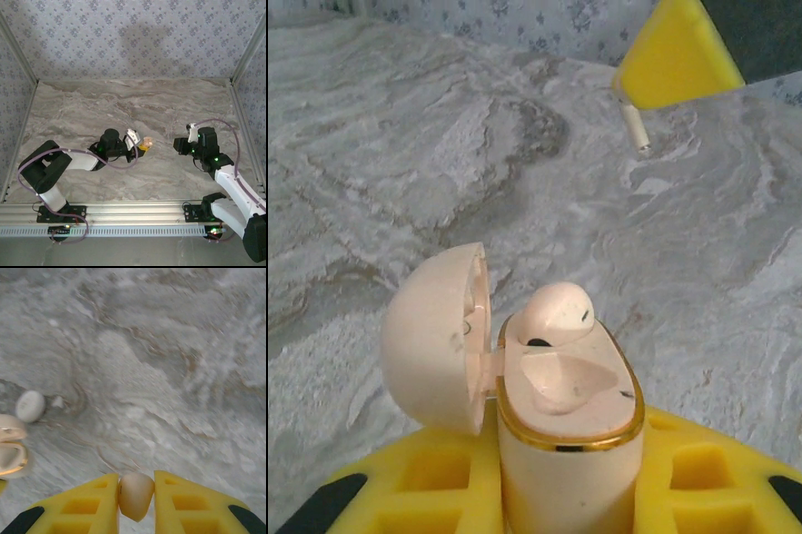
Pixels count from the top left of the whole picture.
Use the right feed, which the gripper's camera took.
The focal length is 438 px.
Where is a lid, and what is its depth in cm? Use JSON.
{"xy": [437, 334], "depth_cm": 5.9}
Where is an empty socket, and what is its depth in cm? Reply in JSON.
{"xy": [560, 379], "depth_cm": 6.6}
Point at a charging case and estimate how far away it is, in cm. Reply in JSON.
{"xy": [570, 445], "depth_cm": 5.4}
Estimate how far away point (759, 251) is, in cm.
29.9
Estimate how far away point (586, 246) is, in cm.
28.7
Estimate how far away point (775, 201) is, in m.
0.343
